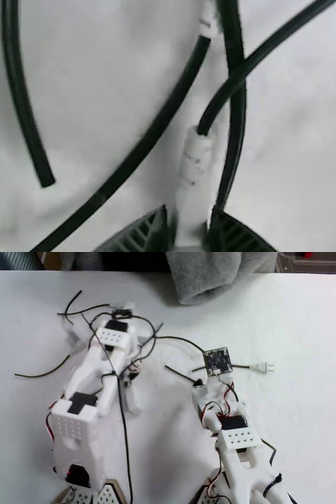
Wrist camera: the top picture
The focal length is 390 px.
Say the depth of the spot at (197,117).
Approximately 11.2 cm.
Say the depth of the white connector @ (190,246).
Approximately 11.7 cm.
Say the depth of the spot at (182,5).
Approximately 9.4 cm.
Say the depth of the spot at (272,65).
Approximately 9.9 cm.
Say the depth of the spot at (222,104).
Approximately 10.2 cm.
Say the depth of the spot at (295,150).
Approximately 11.1 cm.
